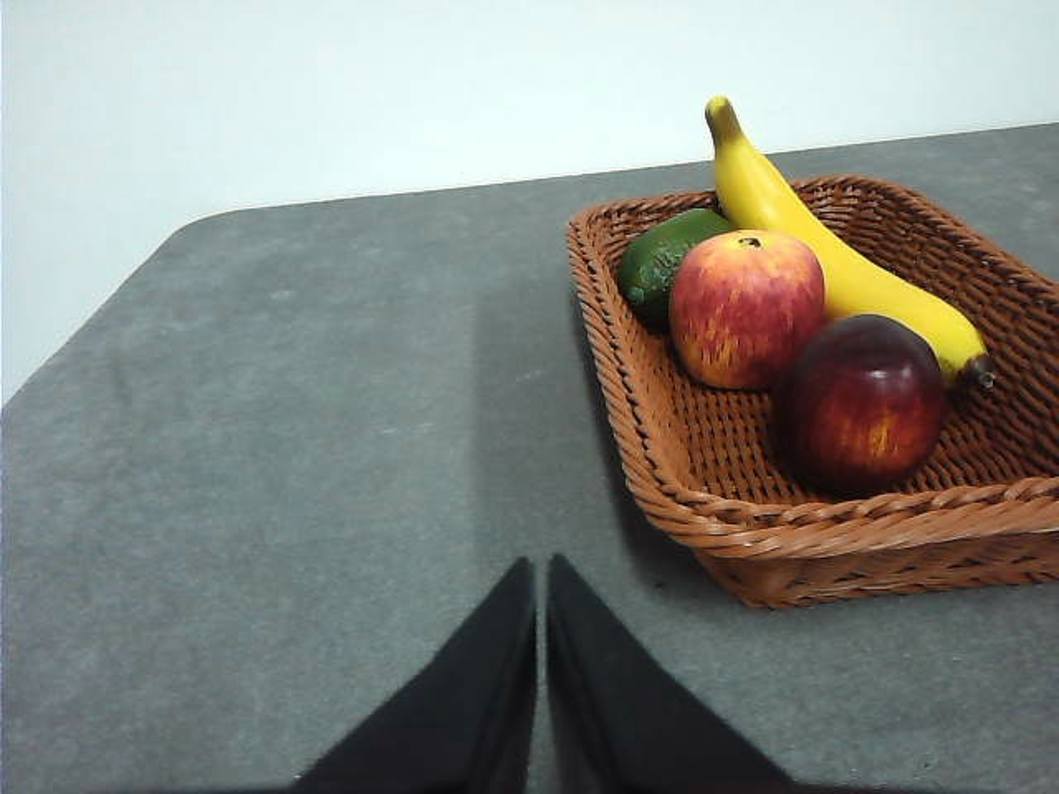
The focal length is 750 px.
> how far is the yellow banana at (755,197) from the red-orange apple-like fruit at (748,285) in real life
I get 10.1 cm.
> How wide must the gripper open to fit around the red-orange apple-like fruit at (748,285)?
6.6 cm
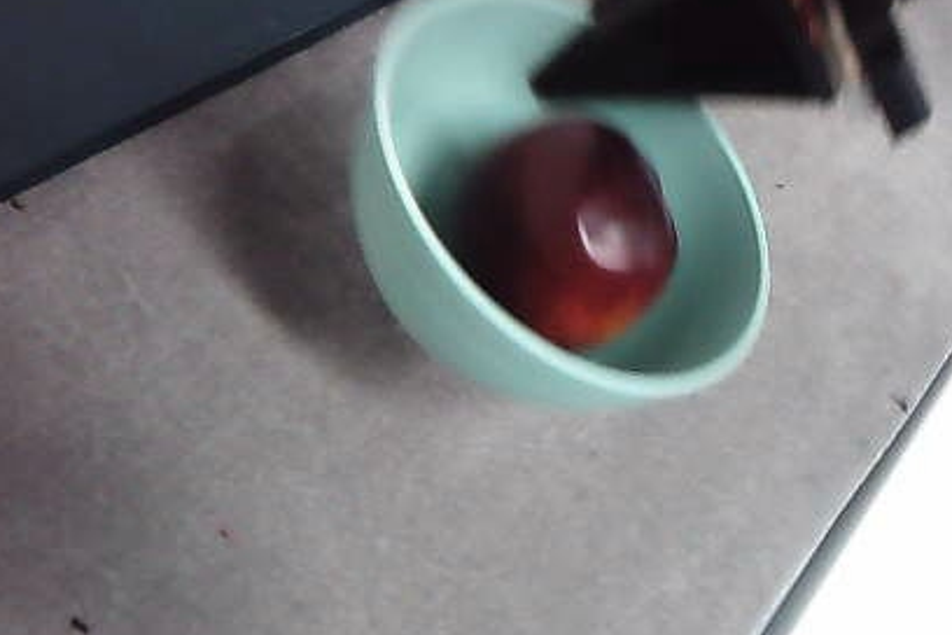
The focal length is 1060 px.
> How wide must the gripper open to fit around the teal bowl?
12.3 cm
